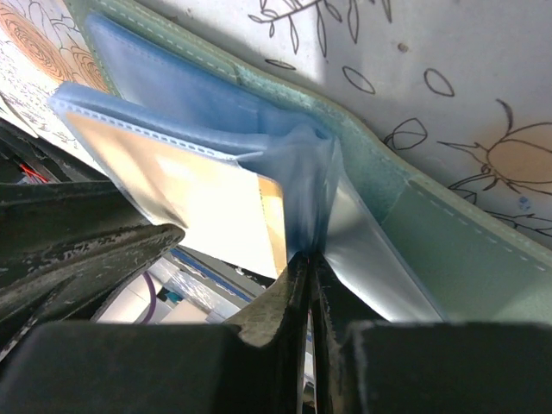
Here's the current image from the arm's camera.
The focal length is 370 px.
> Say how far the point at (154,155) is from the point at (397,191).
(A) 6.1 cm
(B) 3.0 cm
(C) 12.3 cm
A
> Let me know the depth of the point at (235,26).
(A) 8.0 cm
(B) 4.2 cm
A
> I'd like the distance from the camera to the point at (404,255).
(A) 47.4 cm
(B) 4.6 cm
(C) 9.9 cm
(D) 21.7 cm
C
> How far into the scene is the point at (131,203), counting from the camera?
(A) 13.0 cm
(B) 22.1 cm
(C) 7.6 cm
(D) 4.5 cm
A
